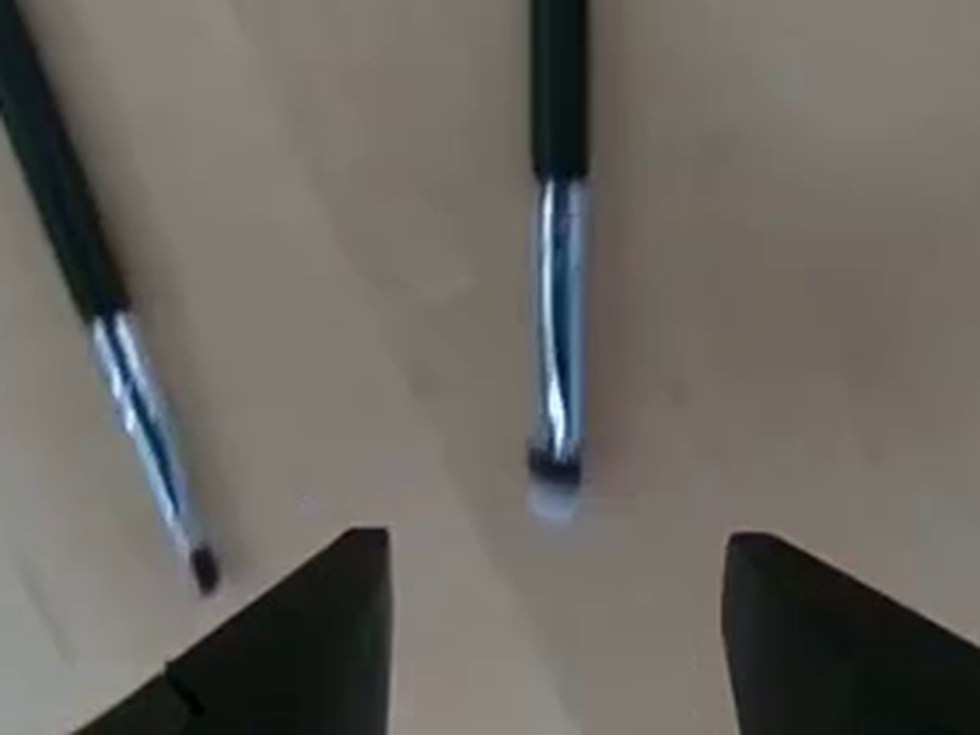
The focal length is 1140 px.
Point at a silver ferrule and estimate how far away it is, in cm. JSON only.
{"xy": [138, 400], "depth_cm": 13.8}
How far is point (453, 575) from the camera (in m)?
0.14
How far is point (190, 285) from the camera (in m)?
0.13
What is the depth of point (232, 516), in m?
0.14
